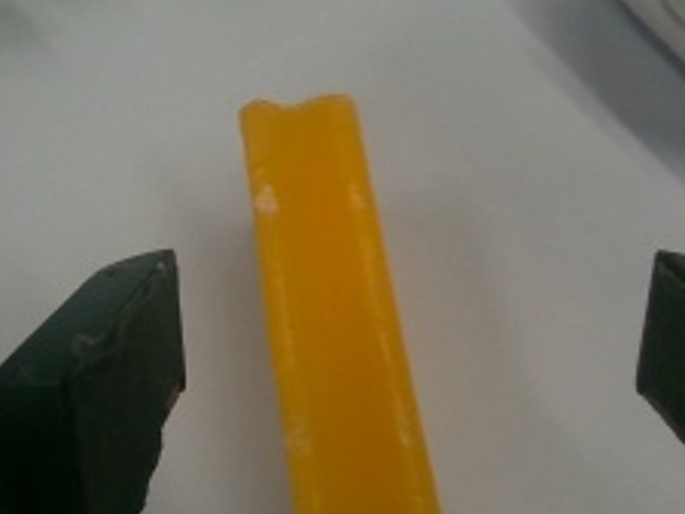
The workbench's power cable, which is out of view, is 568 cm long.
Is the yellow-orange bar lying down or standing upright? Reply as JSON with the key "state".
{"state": "lying down"}
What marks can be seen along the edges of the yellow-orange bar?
pale, whitish scuffs
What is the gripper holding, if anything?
The gripper isn't holding anything.
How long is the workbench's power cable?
The workbench's power cable is 568 cm long.
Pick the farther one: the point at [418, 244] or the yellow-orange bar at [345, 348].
The point at [418, 244].
